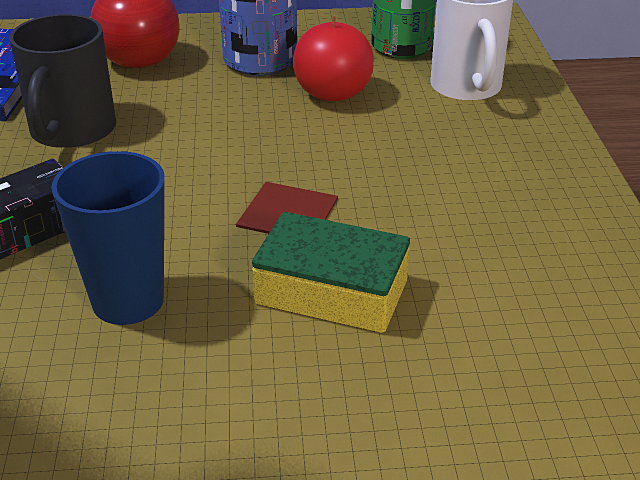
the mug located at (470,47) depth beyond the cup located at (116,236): 26 centimeters
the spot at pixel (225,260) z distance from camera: 67 centimeters
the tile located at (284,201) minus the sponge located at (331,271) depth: 12 centimeters
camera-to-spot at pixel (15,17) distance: 133 centimeters
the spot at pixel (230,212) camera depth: 71 centimeters
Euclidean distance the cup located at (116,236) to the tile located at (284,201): 19 centimeters
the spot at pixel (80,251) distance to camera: 57 centimeters
